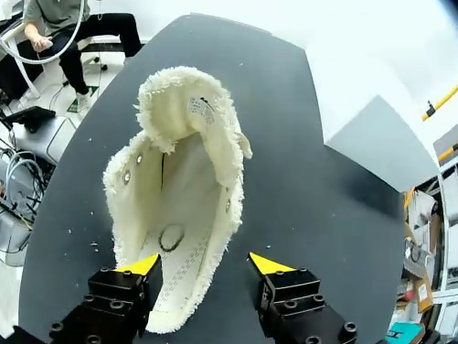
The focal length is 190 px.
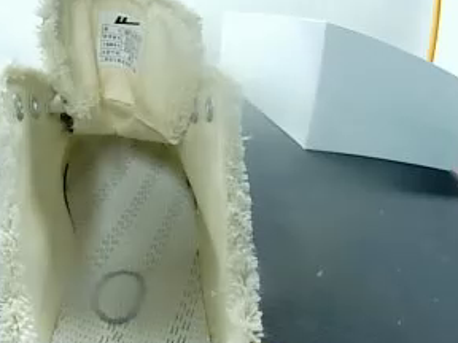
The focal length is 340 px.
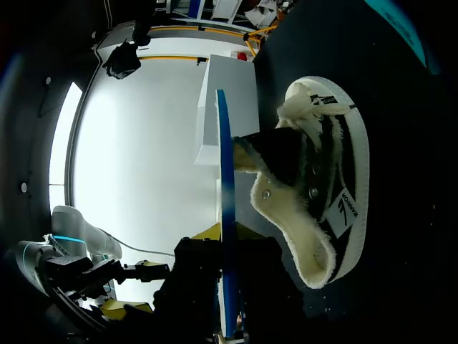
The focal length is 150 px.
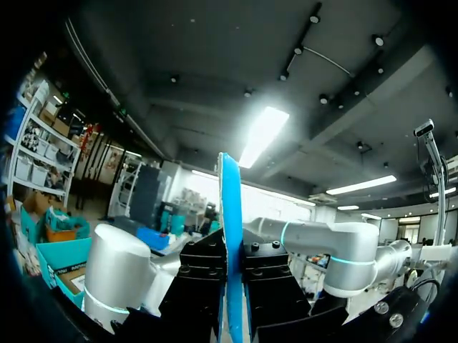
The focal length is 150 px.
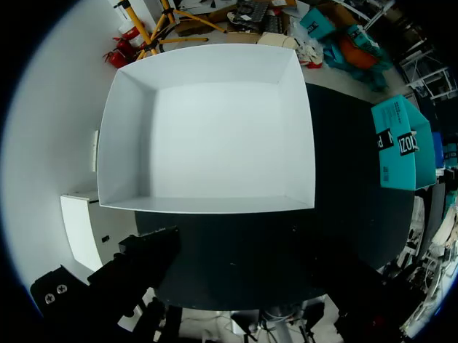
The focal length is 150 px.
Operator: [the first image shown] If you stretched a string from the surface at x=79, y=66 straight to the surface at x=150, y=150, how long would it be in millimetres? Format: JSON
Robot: {"answer_mm": 1226}
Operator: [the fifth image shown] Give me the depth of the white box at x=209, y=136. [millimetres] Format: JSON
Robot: {"answer_mm": 346}
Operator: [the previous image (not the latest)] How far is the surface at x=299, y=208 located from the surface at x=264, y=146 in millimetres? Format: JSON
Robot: {"answer_mm": 3342}
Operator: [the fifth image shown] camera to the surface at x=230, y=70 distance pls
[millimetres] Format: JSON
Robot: {"answer_mm": 295}
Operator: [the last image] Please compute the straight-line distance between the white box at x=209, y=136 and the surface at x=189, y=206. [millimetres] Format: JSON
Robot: {"answer_mm": 171}
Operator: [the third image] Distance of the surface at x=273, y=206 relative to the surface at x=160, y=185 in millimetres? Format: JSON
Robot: {"answer_mm": 1432}
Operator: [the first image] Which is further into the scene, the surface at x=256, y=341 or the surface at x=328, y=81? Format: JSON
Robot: {"answer": "surface at x=328, y=81"}
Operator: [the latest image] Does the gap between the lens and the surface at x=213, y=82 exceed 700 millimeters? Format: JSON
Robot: {"answer": false}
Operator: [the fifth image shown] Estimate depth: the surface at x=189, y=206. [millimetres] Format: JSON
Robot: {"answer_mm": 248}
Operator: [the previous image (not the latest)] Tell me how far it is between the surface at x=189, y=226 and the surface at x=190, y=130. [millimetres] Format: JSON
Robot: {"answer_mm": 2538}
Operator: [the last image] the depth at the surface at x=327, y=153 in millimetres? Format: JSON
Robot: {"answer_mm": 339}
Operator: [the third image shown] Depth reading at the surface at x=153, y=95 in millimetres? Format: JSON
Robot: {"answer_mm": 1387}
